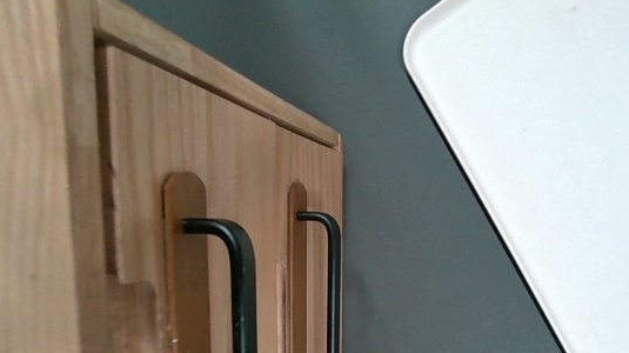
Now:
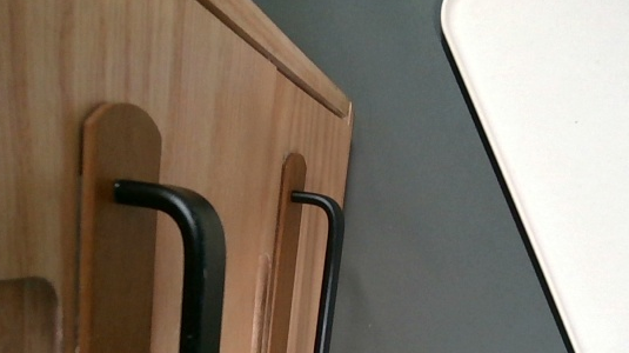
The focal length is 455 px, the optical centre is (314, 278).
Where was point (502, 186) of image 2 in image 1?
[471, 188]
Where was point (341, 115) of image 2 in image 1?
[332, 146]
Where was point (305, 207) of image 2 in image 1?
[308, 223]
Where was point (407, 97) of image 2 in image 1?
[385, 123]
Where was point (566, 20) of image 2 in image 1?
[504, 49]
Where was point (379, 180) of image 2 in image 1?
[369, 194]
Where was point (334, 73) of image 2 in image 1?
[323, 111]
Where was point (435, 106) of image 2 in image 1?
[408, 129]
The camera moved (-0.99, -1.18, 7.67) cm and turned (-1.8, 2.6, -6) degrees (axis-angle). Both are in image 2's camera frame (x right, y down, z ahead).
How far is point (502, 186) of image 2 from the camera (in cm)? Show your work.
Match in image 1: (471, 188)
Lens distortion: small
Corrected for the turn = (471, 188) rotated by (1.8, -2.6, 6) degrees = (458, 190)
Parallax in x = 458 - 502 = -44 px
Pixels from centre = 458 - 314 = 144 px
Depth = (focal length · move right - pixels from centre · move ahead) / parallax = (455 · (-0.99) - 144 · 7.67) / (-44) = (-450.45 - 1104.48) / (-44) = -1554.93 / (-44) = 35.3 cm
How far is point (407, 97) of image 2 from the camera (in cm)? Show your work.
Match in image 1: (385, 123)
Lens distortion: small
Corrected for the turn = (385, 123) rotated by (1.8, -2.6, 6) degrees = (381, 115)
Parallax in x = 381 - 407 = -26 px
Pixels from centre = 381 - 314 = 67 px
Depth = (focal length · move right - pixels from centre · move ahead) / parallax = (455 · (-0.99) - 67 · 7.67) / (-26) = (-450.45 - 513.89) / (-26) = -964.34 / (-26) = 37.1 cm
